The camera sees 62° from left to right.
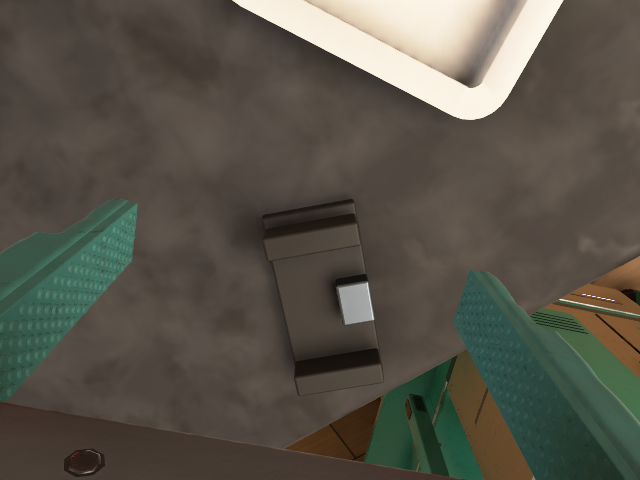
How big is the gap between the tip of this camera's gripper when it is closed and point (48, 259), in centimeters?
9.4

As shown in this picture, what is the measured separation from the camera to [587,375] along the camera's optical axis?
143 millimetres

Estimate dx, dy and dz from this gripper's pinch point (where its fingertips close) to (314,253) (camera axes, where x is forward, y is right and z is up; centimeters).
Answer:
(12.3, 0.4, 0.1)

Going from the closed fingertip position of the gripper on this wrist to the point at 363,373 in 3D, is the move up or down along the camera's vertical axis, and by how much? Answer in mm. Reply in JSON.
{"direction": "down", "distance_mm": 80}

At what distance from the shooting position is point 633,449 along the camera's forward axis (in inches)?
4.46

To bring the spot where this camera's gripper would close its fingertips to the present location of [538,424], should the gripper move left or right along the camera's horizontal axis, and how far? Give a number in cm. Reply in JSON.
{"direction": "right", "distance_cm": 6.3}

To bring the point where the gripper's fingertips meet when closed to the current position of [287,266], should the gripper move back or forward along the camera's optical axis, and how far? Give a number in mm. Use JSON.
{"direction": "forward", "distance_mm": 149}

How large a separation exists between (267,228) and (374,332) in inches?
4.13

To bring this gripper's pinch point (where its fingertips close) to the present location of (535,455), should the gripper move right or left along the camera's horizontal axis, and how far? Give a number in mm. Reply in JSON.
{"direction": "right", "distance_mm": 63}

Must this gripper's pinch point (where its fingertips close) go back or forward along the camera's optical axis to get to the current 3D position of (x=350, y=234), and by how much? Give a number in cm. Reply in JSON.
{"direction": "forward", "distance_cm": 11.9}

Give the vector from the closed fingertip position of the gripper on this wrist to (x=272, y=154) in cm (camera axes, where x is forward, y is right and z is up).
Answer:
(13.5, -2.3, 6.4)

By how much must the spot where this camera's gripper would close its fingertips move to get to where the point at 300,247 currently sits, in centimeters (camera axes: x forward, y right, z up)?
(12.1, -0.5, 0.5)

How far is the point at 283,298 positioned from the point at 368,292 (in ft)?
0.19

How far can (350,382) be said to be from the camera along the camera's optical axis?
360 mm

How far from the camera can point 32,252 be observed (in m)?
0.14

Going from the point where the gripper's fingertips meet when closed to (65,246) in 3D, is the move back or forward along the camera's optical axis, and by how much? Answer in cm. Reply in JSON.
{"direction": "back", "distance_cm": 6.0}

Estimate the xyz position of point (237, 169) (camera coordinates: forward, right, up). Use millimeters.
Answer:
(346, -53, 46)

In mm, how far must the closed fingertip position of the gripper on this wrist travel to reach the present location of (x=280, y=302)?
163

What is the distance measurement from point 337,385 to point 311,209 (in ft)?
0.39

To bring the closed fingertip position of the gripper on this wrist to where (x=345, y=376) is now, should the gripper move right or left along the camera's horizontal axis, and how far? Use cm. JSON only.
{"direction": "right", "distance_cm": 2.4}
